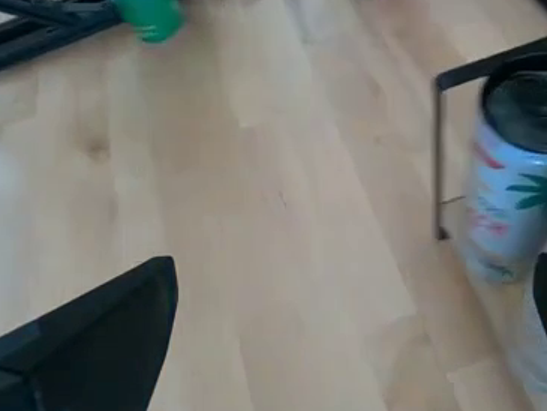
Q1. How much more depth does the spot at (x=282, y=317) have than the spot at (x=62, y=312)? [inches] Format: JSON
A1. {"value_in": 12.5}

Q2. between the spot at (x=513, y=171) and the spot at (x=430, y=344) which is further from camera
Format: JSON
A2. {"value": "spot at (x=430, y=344)"}

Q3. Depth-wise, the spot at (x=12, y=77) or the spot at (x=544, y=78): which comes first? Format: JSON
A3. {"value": "spot at (x=544, y=78)"}

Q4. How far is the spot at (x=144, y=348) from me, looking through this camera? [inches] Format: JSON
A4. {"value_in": 3.6}

